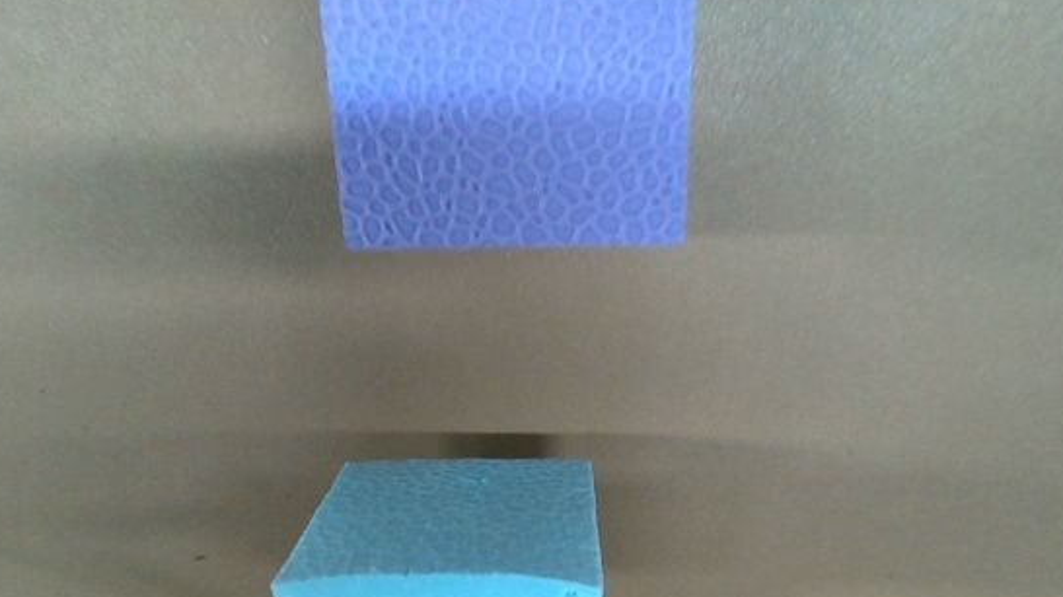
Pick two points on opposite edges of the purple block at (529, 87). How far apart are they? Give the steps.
Real size ≈ 6.0 cm
Opposite edges: (328, 87), (692, 87)
Size in the image = 692 - 328 = 364 px
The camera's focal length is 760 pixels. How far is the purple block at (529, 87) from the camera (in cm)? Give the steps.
Distance from the camera = focal length × real size / size in the image = 760 × 6.0 / 364 = 12.5 cm
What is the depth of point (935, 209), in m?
0.173
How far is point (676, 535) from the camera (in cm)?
20.9
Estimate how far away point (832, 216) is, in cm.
17.6
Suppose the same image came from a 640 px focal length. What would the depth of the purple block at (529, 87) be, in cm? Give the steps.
Distance from the camera = focal length × real size / size in the image = 640 × 6.0 / 364 = 10.5 cm
